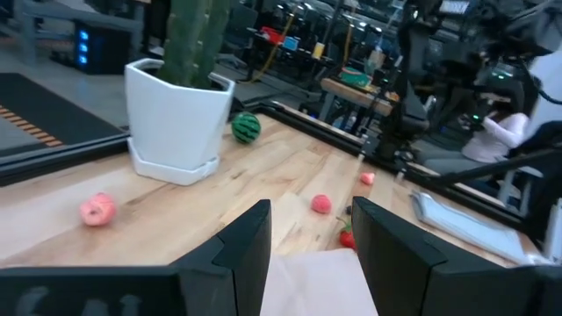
**Question:** Which is more close to camera, point (37, 227) or point (405, 225)?
**Answer:** point (405, 225)

**Question:** Give me the range from the camera to point (258, 40). Report lengths in inches.
**Answer:** 167.0 in

**Question:** Work out whether point (75, 85) or point (109, 228) is the more distant one.
**Answer:** point (75, 85)

**Question:** Could you estimate how far point (273, 145) is from the camera, in inches?
**Answer:** 25.2 in

**Question:** Give me the range from the camera to point (27, 61). Report lengths in inches.
**Answer:** 99.9 in

**Question:** Distance between point (109, 228) and point (258, 40) please
Report lengths in inches.
**Answer:** 172.1 in

**Question:** How distant is point (75, 85) from point (37, 227), in inches?
**Answer:** 109.0 in

